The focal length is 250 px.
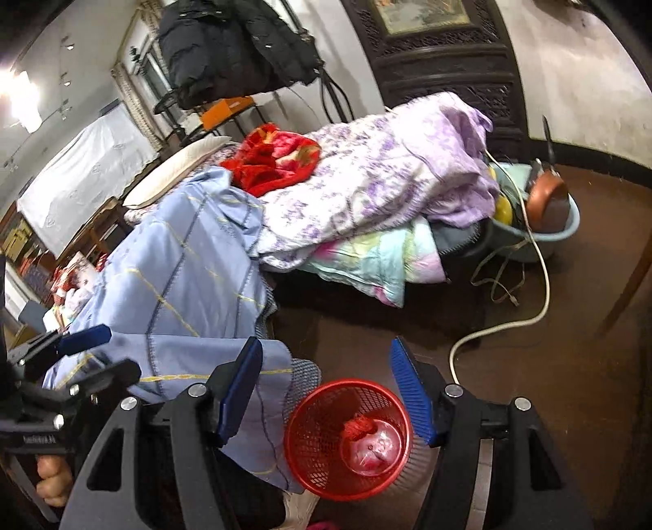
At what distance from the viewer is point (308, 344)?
0.699 metres

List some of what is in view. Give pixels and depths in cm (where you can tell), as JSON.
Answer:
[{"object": "light blue basin", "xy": [562, 232]}, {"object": "wastebasket", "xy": [314, 449], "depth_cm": 39.2}]

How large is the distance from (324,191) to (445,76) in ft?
2.426

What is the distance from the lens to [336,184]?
432 mm

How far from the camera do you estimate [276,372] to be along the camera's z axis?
0.352 m

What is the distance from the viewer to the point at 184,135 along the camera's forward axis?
163.1 cm

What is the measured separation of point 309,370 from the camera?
1.425ft

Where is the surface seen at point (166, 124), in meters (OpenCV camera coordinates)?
(-1.903, -1.807, 2.080)

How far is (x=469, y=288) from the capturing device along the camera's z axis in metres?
0.597

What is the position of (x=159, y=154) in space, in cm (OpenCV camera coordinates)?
(-221.7, -163.5, 246.9)

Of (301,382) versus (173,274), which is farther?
(301,382)

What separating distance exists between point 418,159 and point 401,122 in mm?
75

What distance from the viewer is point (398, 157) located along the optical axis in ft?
1.016

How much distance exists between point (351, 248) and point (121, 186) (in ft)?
11.238

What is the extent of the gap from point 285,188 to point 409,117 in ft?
1.323

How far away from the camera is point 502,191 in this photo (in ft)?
1.805

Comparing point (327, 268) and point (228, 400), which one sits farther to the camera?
point (327, 268)

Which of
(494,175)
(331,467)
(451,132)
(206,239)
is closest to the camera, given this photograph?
(451,132)
